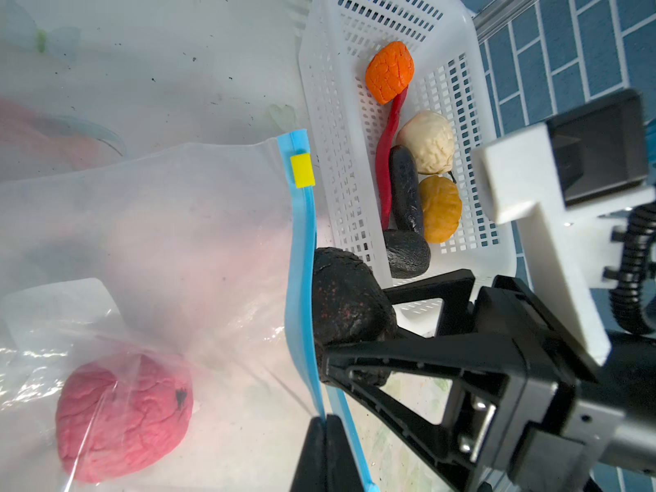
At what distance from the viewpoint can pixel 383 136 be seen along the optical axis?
14.50 inches

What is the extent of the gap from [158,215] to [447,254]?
366 millimetres

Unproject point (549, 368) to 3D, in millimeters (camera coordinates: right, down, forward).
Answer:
(78, 40, 95)

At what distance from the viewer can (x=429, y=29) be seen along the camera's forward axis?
14.73 inches

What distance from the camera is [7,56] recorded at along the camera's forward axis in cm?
19.7

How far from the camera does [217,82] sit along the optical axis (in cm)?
28.1

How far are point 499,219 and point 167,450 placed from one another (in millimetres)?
223

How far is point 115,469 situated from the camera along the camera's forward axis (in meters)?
0.152

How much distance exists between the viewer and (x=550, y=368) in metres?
0.095

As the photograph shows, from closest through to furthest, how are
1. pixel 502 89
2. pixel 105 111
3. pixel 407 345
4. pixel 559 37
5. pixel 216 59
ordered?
1. pixel 407 345
2. pixel 105 111
3. pixel 216 59
4. pixel 559 37
5. pixel 502 89

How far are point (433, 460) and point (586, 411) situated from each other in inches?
2.29

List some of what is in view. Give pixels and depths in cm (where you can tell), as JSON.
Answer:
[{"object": "dark eggplant", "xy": [406, 187], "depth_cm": 34.5}, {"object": "light-blue zipper", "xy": [300, 263]}, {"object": "white perforated basket", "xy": [332, 107], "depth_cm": 27.6}, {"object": "red chili", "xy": [390, 140], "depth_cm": 36.3}]

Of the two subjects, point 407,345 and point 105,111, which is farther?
point 105,111

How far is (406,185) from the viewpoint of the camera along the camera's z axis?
0.345 m

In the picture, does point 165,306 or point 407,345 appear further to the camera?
point 165,306

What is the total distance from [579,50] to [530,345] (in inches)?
22.64

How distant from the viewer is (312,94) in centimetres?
32.2

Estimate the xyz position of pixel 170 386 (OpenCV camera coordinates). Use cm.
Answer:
(-10.4, 8.7, 17.4)
